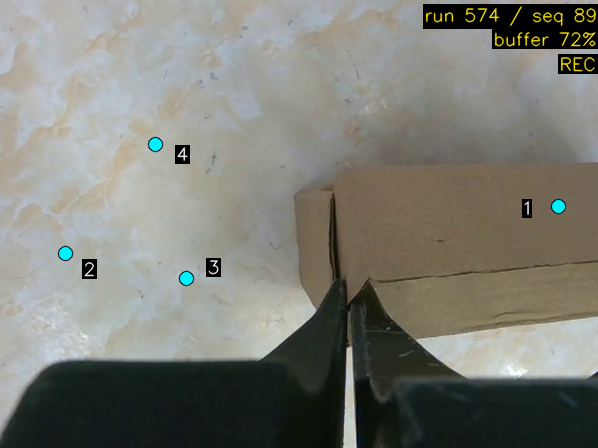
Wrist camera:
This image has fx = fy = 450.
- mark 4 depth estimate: 225 mm.
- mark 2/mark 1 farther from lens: Mark 2.
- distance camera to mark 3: 232 mm.
